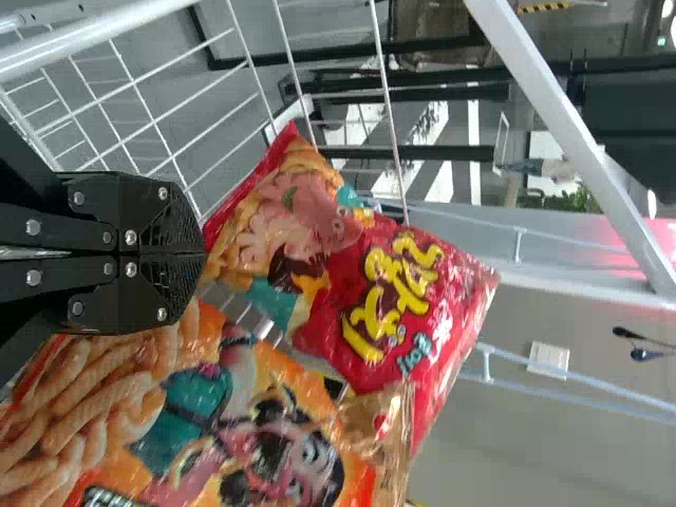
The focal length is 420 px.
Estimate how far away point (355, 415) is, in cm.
23.3
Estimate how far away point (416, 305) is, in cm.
27.4
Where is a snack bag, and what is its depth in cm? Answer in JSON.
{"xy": [372, 295], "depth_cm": 26.8}
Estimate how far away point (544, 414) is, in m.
1.265
